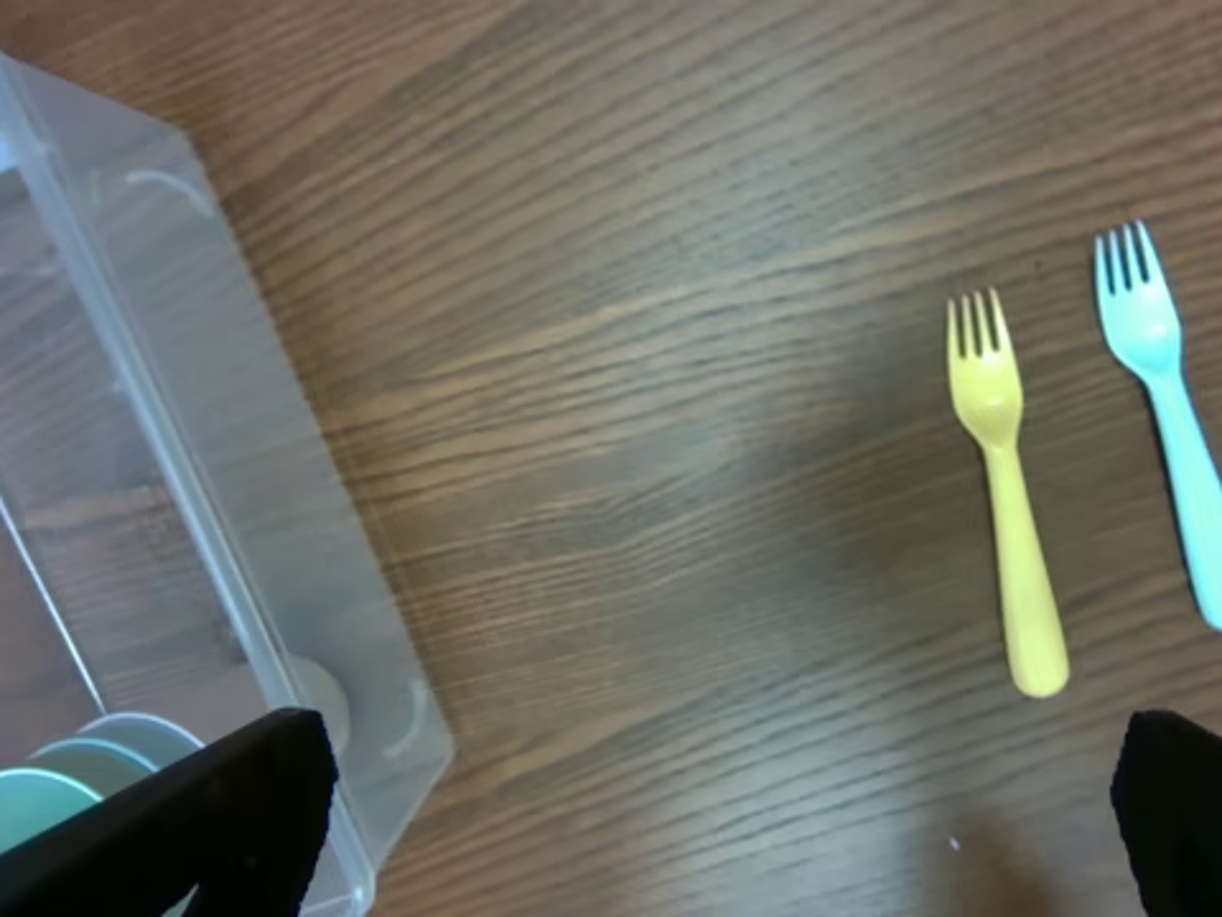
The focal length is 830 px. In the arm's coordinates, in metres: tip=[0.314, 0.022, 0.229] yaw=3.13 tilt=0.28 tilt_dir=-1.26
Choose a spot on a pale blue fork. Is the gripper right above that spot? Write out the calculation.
Pale blue fork: at (1134, 291)
Where the gripper would land: (769, 447)
Offset right in the picture ~ 0.131 m
Offset up in the picture ~ 0.062 m
Picture right, in the arm's axes = (cos(yaw), sin(yaw)) = (cos(3.13), sin(3.13)) = (-1.000, 0.012)
Picture up, in the arm's axes = (-sin(yaw), cos(yaw)) = (-0.012, -1.000)
Move = offset right * picture right + offset up * picture up = 0.131 * (-1.000, 0.012) + 0.062 * (-0.012, -1.000) = (-0.132, -0.060) m
New position = tip + move = (0.314, 0.022) + (-0.132, -0.060) = (0.182, -0.038) m
Distance to move = sqrt((-0.132)**2 + (-0.060)**2) = 0.145 m
Lined up (within 0.02 m)? 0.145 >= 0.02, so no
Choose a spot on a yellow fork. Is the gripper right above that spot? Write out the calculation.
Yellow fork: at (986, 390)
Where the gripper would land: (769, 447)
Offset right in the picture ~ 0.081 m
Offset up in the picture ~ 0.025 m
Picture right, in the arm's axes = (cos(yaw), sin(yaw)) = (cos(3.13), sin(3.13)) = (-1.000, 0.012)
Picture up, in the arm's axes = (-sin(yaw), cos(yaw)) = (-0.012, -1.000)
Move = offset right * picture right + offset up * picture up = 0.081 * (-1.000, 0.012) + 0.025 * (-0.012, -1.000) = (-0.081, -0.024) m
New position = tip + move = (0.314, 0.022) + (-0.081, -0.024) = (0.233, -0.002) m
Distance to move = sqrt((-0.081)**2 + (-0.024)**2) = 0.084 m
Lined up (within 0.02 m)? 0.084 >= 0.02, so no
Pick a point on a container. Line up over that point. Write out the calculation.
Container: at (143, 574)
Where the gripper would land: (769, 447)
Offset right in the picture ~ -0.283 m
Offset up in the picture ~ -0.065 m
Picture right, in the arm's axes = (cos(yaw), sin(yaw)) = (cos(3.13), sin(3.13)) = (-1.000, 0.012)
Picture up, in the arm's axes = (-sin(yaw), cos(yaw)) = (-0.012, -1.000)
Move = offset right * picture right + offset up * picture up = -0.283 * (-1.000, 0.012) + (-0.065) * (-0.012, -1.000) = (0.284, 0.062) m
New position = tip + move = (0.314, 0.022) + (0.284, 0.062) = (0.598, 0.084) m
Distance to move = sqrt(0.284**2 + 0.062**2) = 0.291 m
Already lined up (within 0.02 m)? 0.291 >= 0.02, so no
